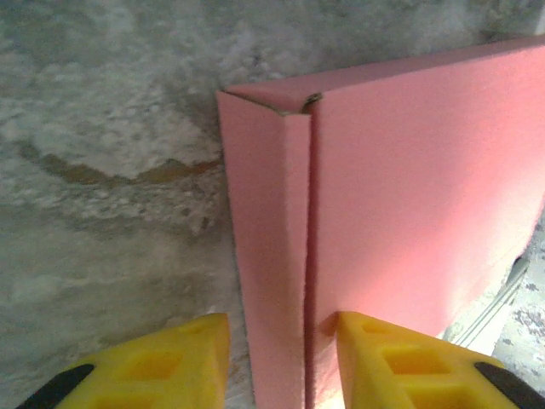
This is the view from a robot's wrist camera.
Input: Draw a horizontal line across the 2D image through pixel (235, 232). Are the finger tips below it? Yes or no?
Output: Yes
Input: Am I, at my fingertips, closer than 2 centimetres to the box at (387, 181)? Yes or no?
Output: No
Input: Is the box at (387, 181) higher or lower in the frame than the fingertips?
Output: Higher
